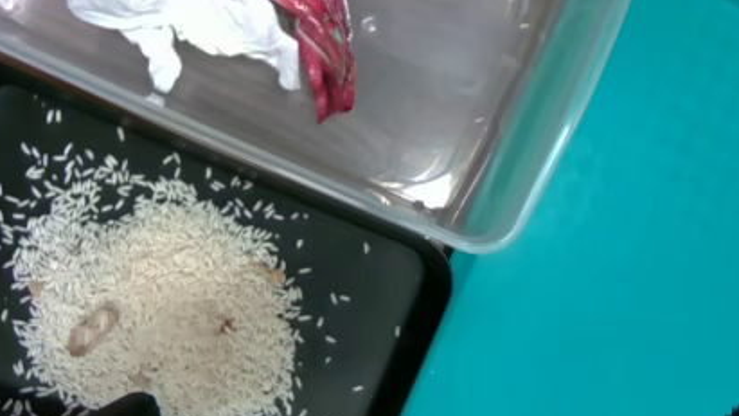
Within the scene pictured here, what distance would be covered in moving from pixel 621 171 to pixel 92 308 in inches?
12.11

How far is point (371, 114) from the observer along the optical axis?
1.094 ft

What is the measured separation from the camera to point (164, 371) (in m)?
0.33

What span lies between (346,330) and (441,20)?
0.18 meters

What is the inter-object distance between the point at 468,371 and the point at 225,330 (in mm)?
140

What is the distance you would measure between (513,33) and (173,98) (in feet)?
0.62

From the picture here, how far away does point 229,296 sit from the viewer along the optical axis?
332 millimetres

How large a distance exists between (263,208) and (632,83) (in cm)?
22.8

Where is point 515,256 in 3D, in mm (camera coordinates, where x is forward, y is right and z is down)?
(338, 87, 29)

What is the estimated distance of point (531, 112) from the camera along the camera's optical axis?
30.0 centimetres

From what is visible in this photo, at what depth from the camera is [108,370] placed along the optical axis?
1.086 ft

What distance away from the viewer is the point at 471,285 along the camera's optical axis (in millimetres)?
338

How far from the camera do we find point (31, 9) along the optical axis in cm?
32.5

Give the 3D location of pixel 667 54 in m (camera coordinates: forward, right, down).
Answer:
(0.336, 0.182, -0.094)

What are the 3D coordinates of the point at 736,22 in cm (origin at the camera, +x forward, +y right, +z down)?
(33.7, 22.8, -11.6)

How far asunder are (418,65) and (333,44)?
5.9 centimetres

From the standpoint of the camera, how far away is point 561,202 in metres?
0.34

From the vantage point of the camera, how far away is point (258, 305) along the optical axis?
333mm
